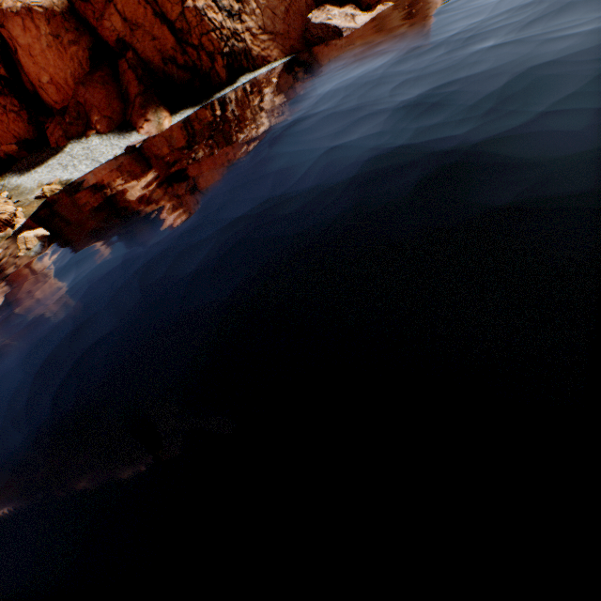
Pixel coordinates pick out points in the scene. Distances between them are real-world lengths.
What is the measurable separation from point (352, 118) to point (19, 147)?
1794 inches

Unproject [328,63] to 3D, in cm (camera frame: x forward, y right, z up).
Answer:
(2709, 250, 2138)

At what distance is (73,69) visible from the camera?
3606 centimetres

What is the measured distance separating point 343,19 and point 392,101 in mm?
27883

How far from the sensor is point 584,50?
12.5 metres

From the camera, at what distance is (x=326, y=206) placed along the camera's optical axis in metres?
11.5

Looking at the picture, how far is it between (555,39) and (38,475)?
26.0 m

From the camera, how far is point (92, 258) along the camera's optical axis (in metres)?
16.2

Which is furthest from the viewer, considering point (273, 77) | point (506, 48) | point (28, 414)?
point (273, 77)

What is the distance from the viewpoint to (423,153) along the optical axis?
1146 centimetres

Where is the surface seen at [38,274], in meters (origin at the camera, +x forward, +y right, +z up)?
(17.39, -15.14, 1.49)

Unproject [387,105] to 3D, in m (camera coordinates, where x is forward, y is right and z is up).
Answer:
(15.91, 4.60, 10.32)

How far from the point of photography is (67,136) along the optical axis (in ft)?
121

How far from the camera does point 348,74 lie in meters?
22.4

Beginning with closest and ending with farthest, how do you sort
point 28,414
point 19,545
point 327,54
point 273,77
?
point 19,545 → point 28,414 → point 327,54 → point 273,77

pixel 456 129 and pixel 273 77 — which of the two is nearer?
pixel 456 129

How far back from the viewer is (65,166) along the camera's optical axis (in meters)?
34.4

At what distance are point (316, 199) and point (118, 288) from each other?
9.24 m

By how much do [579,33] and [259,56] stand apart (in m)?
32.9

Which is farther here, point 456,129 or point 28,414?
point 456,129

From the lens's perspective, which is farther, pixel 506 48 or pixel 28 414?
pixel 506 48

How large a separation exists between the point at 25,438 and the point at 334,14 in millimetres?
46130

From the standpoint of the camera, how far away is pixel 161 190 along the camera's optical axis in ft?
64.7
